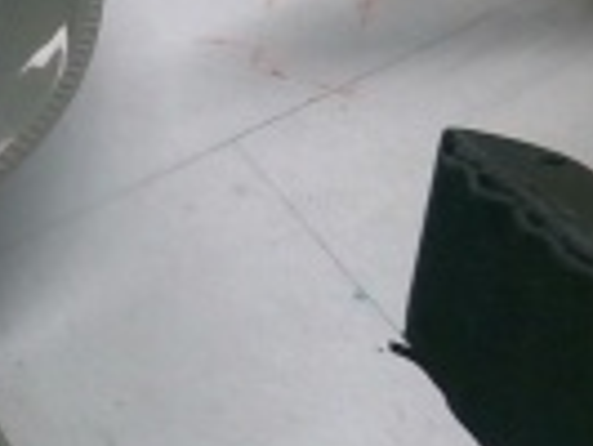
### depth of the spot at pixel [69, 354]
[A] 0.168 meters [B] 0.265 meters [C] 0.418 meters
[A] 0.168 meters

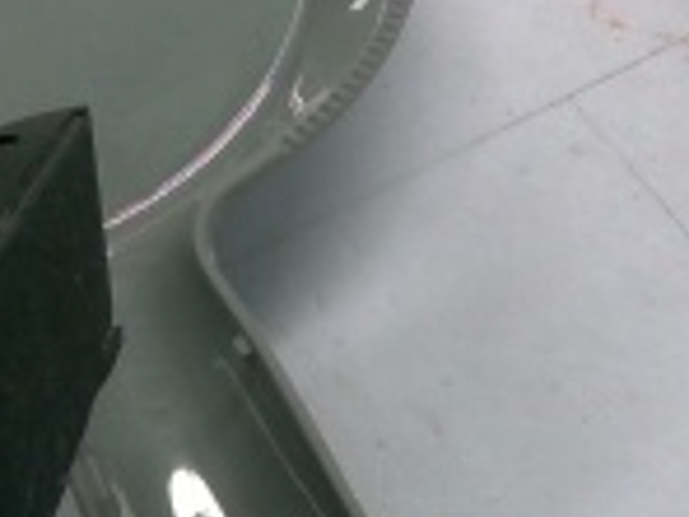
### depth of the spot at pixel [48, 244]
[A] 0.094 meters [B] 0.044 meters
[A] 0.094 meters

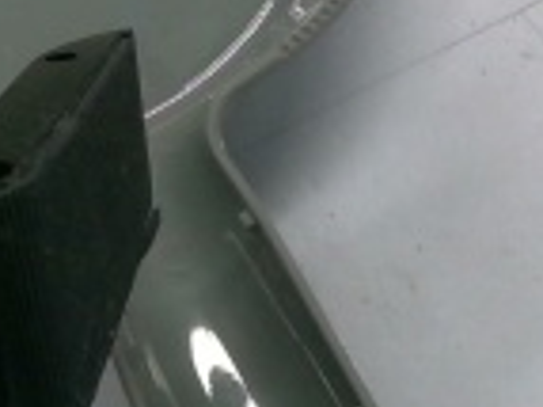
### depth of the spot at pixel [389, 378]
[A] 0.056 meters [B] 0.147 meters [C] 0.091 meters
[B] 0.147 meters

